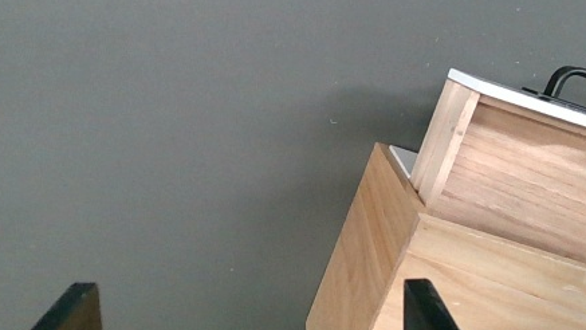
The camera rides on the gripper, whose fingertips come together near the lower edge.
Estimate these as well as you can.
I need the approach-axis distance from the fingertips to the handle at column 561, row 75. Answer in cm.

29.1

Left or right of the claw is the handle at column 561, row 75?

right

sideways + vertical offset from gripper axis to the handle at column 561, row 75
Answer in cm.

24.7 to the right, 7.4 up

